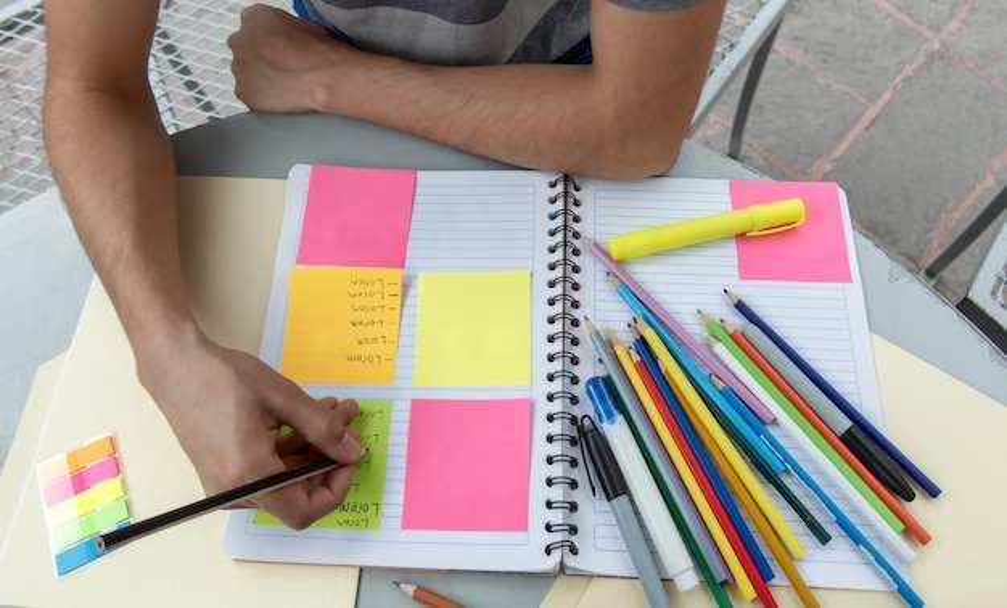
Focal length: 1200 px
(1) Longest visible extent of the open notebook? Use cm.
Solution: About 38.4 cm.
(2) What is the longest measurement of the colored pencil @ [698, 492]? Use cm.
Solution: About 16.9 cm.
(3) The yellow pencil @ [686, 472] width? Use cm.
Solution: About 0.7 cm.
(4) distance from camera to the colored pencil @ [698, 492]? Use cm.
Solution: About 70.7 cm.
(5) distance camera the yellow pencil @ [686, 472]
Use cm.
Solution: About 71.2 cm.
